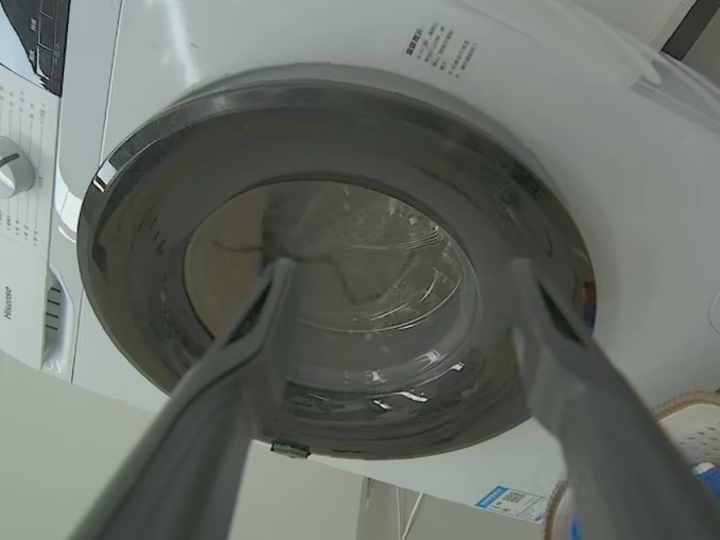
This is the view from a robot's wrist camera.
1. How far away from the viewer does the point at 674,54 sit?
1. 89 cm
2. 143 cm
3. 229 cm
1. 89 cm
2. Give an estimate of the distance between the point at 226,288 and the point at 103,173.
1. 6 cm
2. 19 cm
3. 9 cm
4. 13 cm
2. 19 cm
3. Not the pixel distance, the real one: how far is the point at 173,311 from the point at 674,54?
1. 49 cm
2. 94 cm
2. 94 cm
